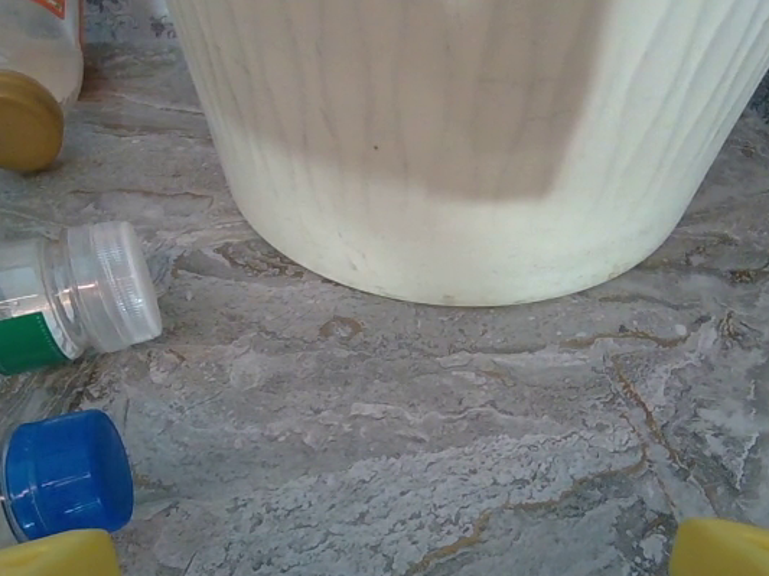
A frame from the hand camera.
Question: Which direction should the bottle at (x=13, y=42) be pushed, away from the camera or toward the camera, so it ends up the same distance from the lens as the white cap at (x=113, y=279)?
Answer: toward the camera

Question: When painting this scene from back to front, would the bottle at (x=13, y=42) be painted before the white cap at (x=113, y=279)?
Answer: yes

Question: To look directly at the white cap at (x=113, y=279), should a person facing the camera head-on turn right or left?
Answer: right

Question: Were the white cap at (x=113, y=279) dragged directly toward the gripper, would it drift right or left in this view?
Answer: right

